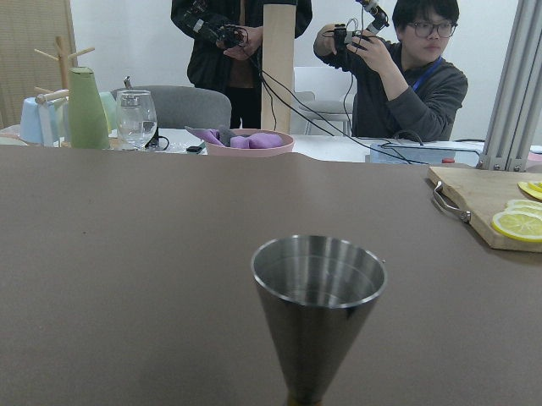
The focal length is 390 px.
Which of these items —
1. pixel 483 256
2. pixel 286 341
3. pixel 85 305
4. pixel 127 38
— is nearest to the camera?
pixel 286 341

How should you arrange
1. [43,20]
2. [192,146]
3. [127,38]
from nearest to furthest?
1. [192,146]
2. [43,20]
3. [127,38]

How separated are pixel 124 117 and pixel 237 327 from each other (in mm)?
605

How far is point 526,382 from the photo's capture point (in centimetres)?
24.1

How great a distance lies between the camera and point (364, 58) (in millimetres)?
1248

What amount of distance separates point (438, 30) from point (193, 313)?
1.30 meters

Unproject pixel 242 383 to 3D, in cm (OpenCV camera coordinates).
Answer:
(-1.7, 10.6, 23.4)

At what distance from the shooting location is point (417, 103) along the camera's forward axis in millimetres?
1261

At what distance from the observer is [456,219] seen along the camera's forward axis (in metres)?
0.47

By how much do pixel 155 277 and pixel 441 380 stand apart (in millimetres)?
230

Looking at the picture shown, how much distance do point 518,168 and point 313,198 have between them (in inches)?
14.47

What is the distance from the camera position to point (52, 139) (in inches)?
32.92

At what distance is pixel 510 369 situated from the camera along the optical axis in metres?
0.25

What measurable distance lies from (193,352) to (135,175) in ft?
1.25

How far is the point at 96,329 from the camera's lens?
0.27 meters

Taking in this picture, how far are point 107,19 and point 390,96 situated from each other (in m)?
1.86

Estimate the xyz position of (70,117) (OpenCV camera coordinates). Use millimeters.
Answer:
(-377, -166, 739)

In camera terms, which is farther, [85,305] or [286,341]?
[85,305]

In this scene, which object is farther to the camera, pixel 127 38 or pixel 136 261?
pixel 127 38

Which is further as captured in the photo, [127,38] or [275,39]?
[127,38]

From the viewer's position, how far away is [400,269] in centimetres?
36.1

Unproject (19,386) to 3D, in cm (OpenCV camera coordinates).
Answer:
(-14.5, 10.5, 22.5)

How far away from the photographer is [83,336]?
26.6cm
